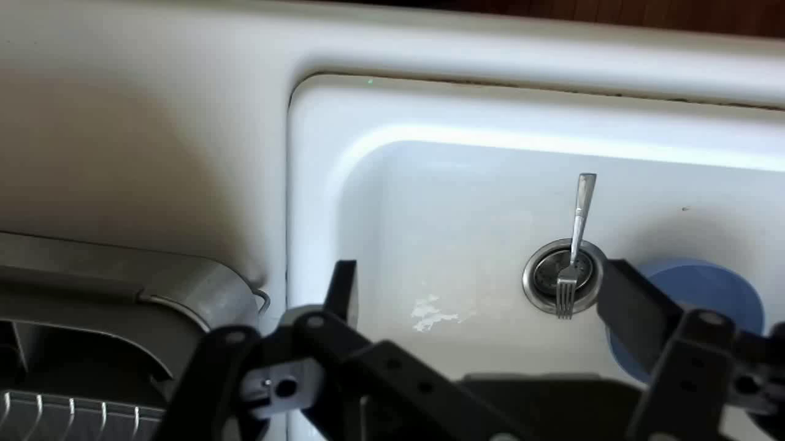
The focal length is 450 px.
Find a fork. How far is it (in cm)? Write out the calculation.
Pixel: (568, 274)
Endpoints: (561, 318), (585, 173)
Apparent span = sqrt((585 - 561)**2 + (318 - 173)**2) = 147 px
Physical span ~ 19.7 cm
Depth = focal length * physical span / apparent span = 450 * 19.7 / 147 = 60.3 cm
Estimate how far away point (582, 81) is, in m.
0.337
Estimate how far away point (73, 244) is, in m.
0.345
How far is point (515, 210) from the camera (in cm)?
56.0
